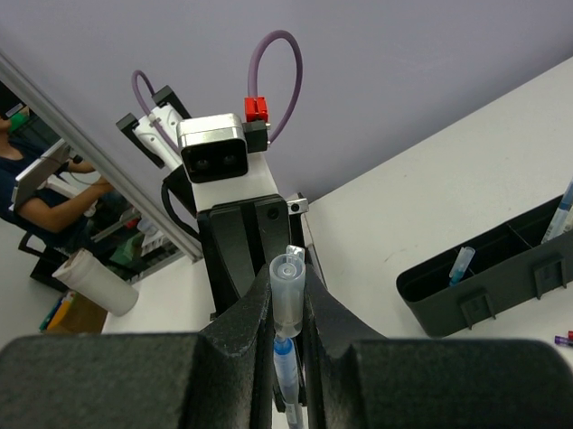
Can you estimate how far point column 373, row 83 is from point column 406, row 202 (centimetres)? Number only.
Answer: 26.3
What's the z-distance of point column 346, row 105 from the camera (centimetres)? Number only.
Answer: 75.9
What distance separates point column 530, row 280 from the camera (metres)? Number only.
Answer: 0.418
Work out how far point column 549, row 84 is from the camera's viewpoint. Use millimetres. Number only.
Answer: 697
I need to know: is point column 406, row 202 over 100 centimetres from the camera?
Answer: No.
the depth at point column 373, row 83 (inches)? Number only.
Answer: 29.1
